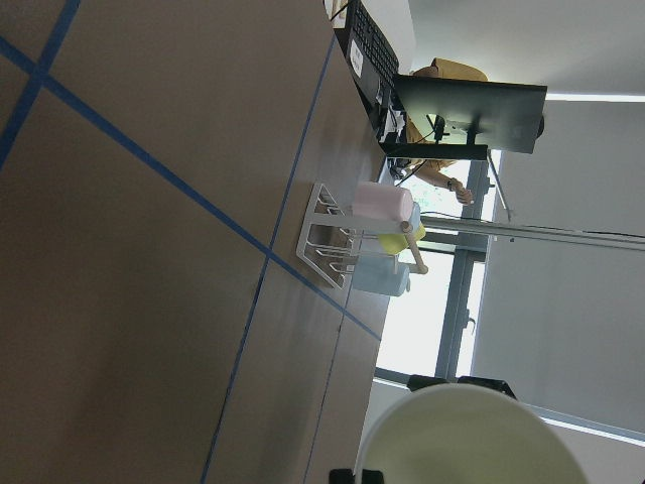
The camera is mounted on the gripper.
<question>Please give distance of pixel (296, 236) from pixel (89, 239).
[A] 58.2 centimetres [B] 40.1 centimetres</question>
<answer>B</answer>
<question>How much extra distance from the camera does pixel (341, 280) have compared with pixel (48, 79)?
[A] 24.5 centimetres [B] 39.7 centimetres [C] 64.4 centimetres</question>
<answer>C</answer>
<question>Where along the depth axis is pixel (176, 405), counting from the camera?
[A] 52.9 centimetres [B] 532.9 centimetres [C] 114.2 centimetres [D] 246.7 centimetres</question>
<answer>A</answer>
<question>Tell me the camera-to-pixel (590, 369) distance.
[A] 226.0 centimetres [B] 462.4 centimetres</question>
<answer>A</answer>
